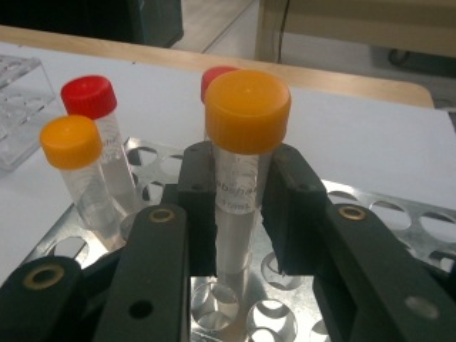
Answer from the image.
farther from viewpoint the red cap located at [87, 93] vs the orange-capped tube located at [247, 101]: red cap
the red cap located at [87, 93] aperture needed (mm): 20
